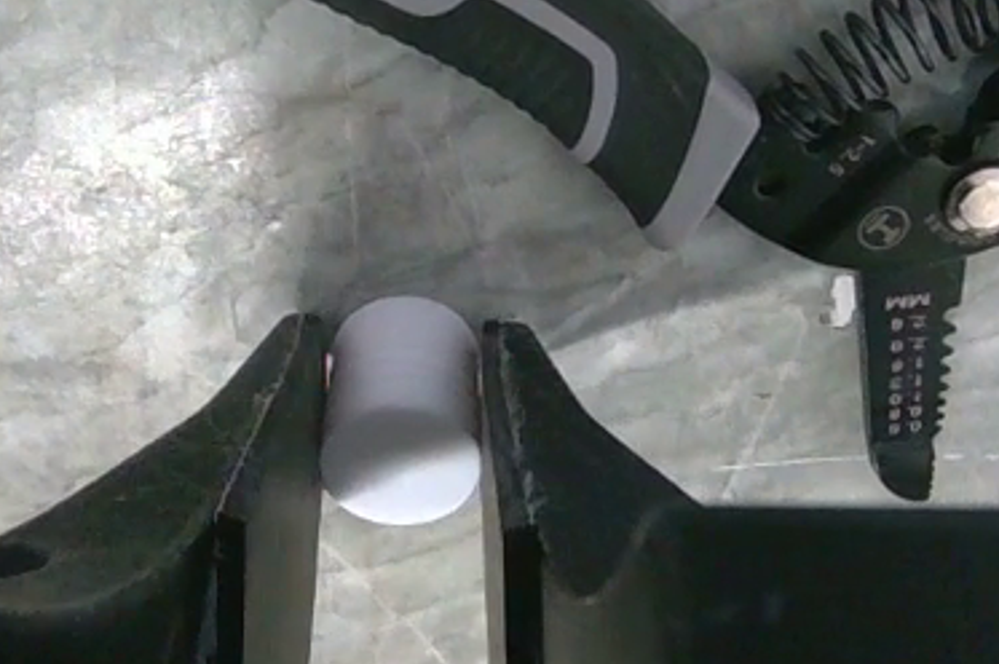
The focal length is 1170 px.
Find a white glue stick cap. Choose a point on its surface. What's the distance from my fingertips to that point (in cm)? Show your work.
Where the fingertips would meet: pixel (412, 344), depth ≈ 14.9 cm
White glue stick cap: pixel (400, 464), depth ≈ 13.4 cm
Forward = object depth - fingertip depth = 13.4 - 14.9 = -1.5 cm
Right of the fingertips ≈ -0.1 cm
Down from the fingertips ≈ 1.2 cm
Straight-line distance = √(forward² + right² + down²) = √((-1.5)² + (-0.1)² + 1.2²) = 1.9 cm
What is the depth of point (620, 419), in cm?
16.1
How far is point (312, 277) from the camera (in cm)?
14.8
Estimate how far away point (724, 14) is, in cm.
13.0
